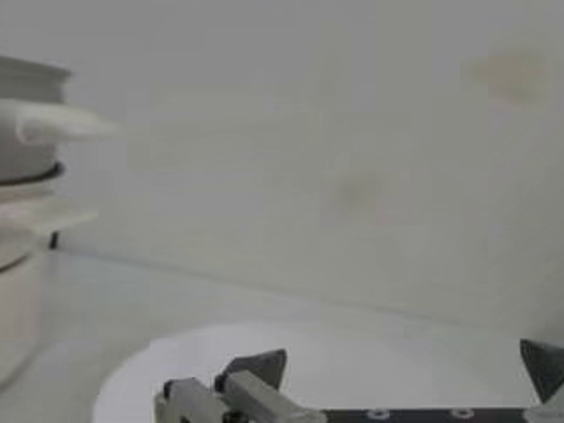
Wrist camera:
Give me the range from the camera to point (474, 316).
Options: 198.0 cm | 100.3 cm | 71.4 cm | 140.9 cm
71.4 cm
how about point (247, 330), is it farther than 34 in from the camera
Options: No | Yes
No
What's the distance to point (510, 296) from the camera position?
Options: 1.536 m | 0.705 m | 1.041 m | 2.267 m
0.705 m
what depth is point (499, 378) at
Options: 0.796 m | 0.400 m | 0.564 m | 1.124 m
0.564 m
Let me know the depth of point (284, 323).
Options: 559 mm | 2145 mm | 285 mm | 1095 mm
559 mm
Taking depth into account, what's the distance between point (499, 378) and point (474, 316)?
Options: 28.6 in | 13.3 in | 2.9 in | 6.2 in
6.2 in
